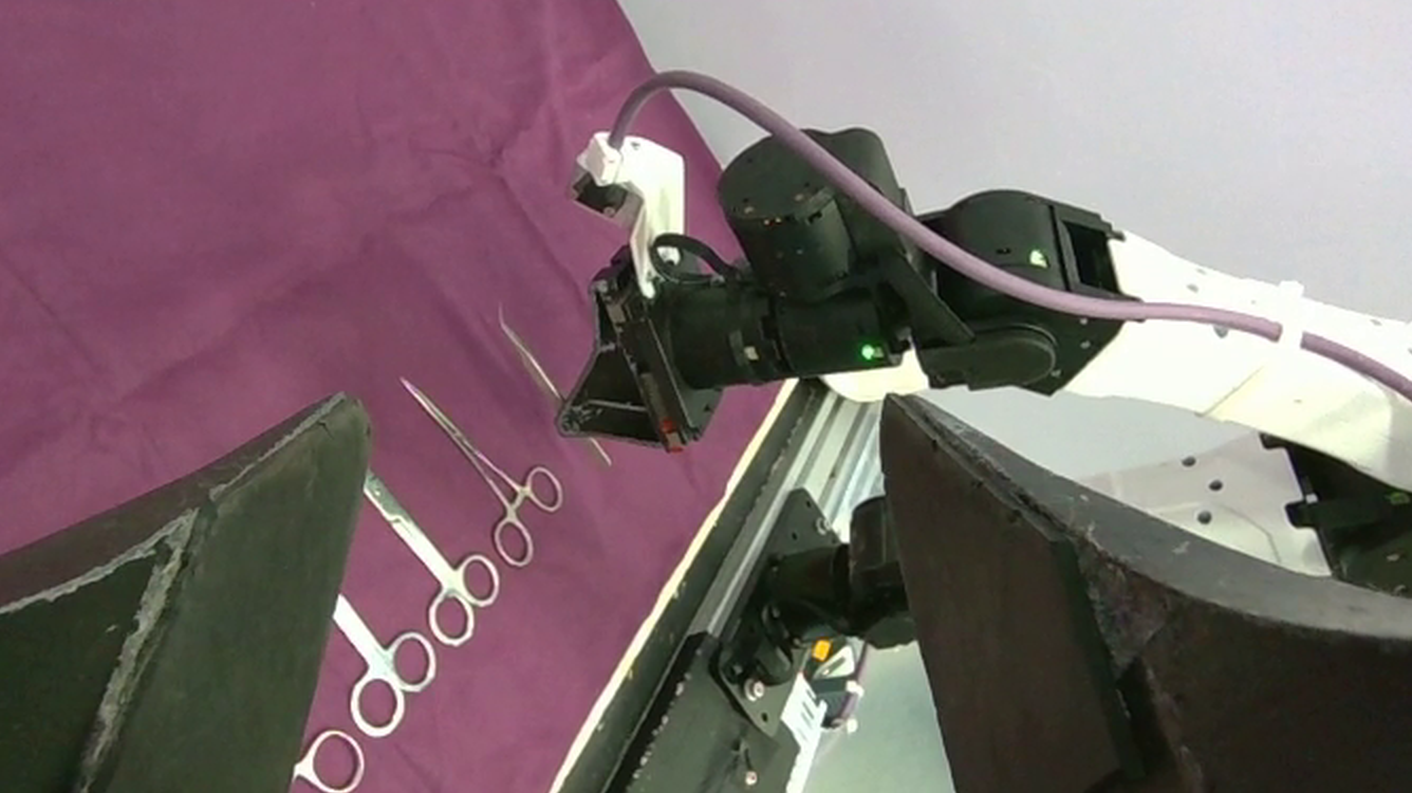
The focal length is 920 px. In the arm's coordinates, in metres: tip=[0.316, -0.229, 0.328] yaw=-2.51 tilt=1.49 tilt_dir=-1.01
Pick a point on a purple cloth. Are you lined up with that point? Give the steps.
Purple cloth: pixel (178, 58)
Where the gripper would land if lowered vertically: (43, 674)
Offset right in the picture ≈ -0.035 m, after correcting for the viewing angle (in raw pixels, the point is right of the landing spot)
Offset up in the picture ≈ 0.294 m
Picture right, in the arm's axes = (cos(yaw), sin(yaw)) = (cos(-2.51), sin(-2.51)) = (-0.807, -0.590)
Picture up, in the arm's axes = (-sin(yaw), cos(yaw)) = (0.590, -0.807)
Move = offset right × picture right + offset up × picture up = -0.035 × (-0.807, -0.590) + 0.294 × (0.590, -0.807) = (0.202, -0.217) m
Target = tip + move = (0.316, -0.229) + (0.202, -0.217) = (0.518, -0.446) m
Length of the move = √(0.202² + (-0.217)²) = 0.296 m
Lined up (within 0.02 m)? 0.296 ≥ 0.02, so no
